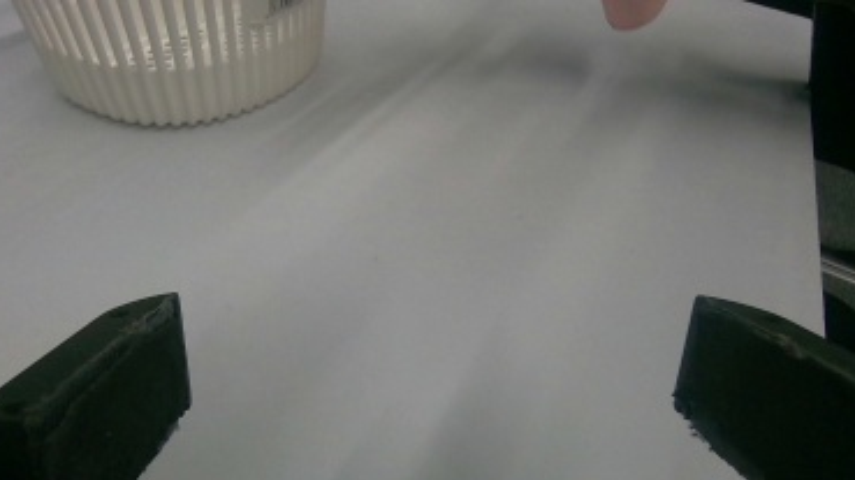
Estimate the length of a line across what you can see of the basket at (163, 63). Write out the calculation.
Actual size ~ 12.9 cm
Opposite edges: (42, 62), (316, 62)
Size in pixels = 316 - 42 = 274 px
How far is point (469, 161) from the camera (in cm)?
25.3
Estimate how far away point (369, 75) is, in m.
0.30
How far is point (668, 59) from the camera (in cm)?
35.5
